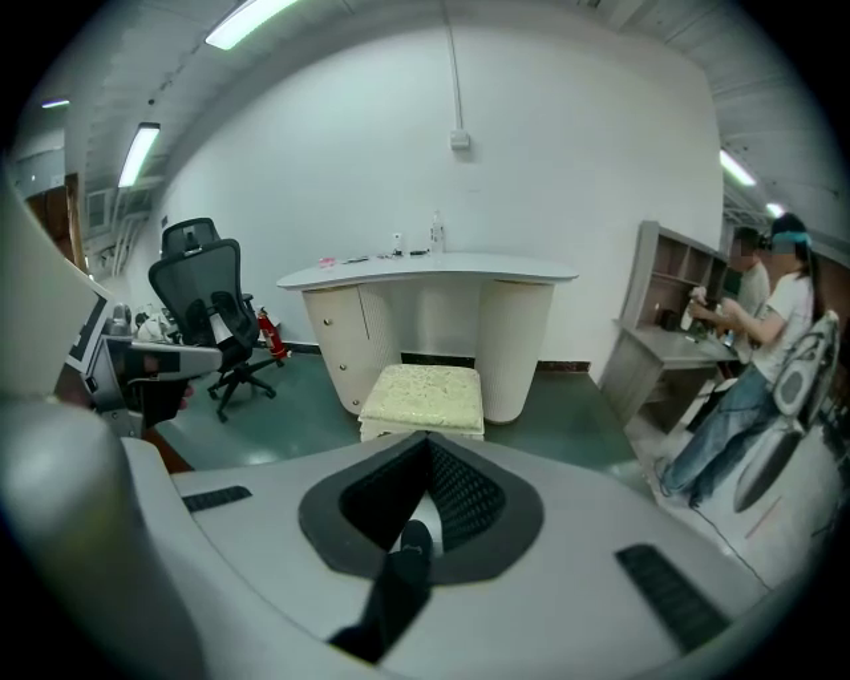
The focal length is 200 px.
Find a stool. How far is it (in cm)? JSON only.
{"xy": [425, 395], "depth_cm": 57.1}
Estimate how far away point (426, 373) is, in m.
0.656
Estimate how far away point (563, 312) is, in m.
1.034
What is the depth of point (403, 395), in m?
0.576
